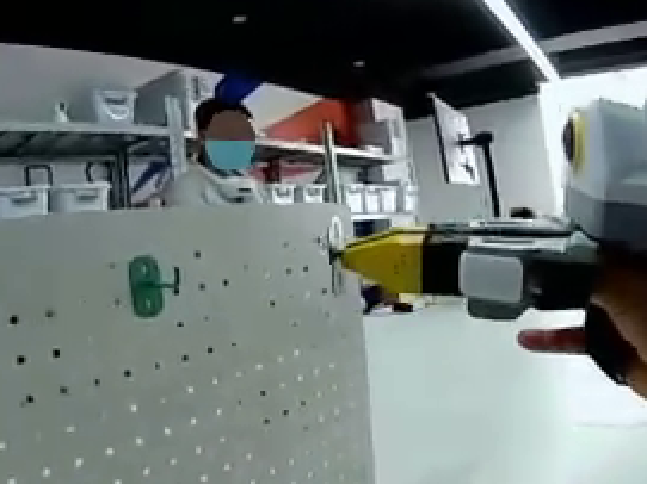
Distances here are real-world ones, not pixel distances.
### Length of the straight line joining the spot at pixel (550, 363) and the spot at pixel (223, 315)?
92.7 cm

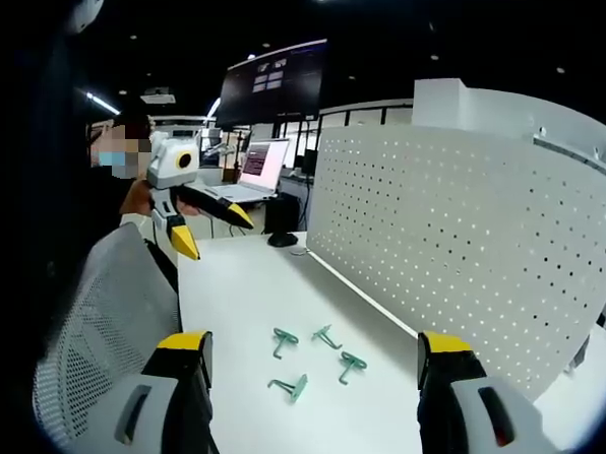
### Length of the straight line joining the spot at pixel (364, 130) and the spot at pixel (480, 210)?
29.8 cm

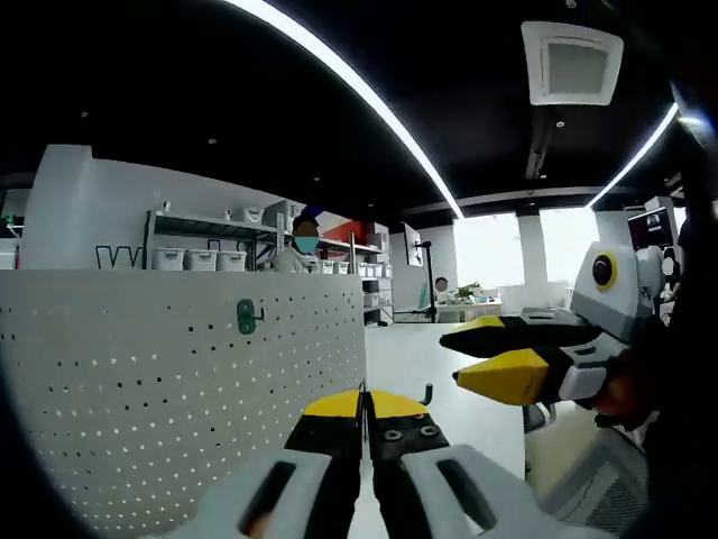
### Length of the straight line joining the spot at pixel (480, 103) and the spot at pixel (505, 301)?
446.0 cm

